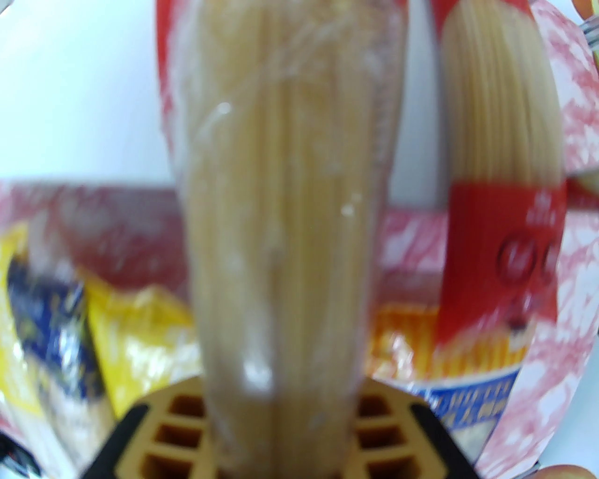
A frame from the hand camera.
the point at (534,206) vs the red spaghetti pack at (280,210) closest: The red spaghetti pack at (280,210).
depth to the point at (23,279): 13 cm.
the point at (131,161) z distance from camera: 14 cm.
the point at (173,354) depth value: 12 cm.
the point at (88,262) z distance from camera: 21 cm.
